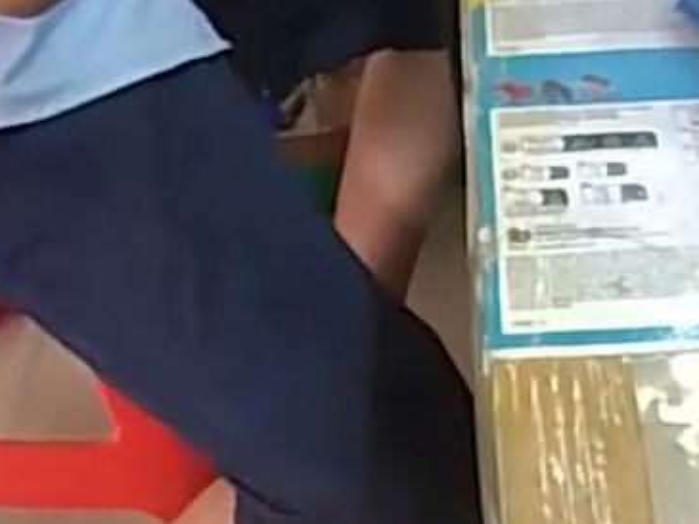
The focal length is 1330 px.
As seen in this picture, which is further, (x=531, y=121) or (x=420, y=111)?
(x=420, y=111)

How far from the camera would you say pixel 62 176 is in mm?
730

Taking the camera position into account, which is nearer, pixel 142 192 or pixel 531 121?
pixel 531 121

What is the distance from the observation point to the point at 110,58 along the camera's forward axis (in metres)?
0.76

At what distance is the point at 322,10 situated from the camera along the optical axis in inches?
38.82

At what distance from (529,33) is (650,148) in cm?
8.1

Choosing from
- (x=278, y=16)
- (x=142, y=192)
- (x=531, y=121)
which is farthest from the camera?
(x=278, y=16)

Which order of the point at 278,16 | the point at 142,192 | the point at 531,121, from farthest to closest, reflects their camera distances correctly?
the point at 278,16, the point at 142,192, the point at 531,121

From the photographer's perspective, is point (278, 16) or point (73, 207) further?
point (278, 16)

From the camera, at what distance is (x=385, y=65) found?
1.10 m

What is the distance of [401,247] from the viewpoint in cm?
109.5

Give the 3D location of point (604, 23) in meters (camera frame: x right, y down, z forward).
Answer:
(0.100, -0.093, 0.510)

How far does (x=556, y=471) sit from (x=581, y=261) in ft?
0.26

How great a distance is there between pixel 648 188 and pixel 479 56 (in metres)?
0.10

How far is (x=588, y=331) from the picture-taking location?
401 mm

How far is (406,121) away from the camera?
1.08 m

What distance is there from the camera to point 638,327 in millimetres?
402

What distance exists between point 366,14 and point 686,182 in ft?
1.92

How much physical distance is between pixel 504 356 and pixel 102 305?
14.97 inches

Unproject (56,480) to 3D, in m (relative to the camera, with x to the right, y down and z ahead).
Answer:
(-0.216, 0.162, 1.029)

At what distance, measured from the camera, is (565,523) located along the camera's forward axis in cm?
35.6

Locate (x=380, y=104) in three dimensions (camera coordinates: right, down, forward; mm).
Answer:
(26, -133, 1111)

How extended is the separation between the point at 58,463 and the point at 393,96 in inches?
15.31
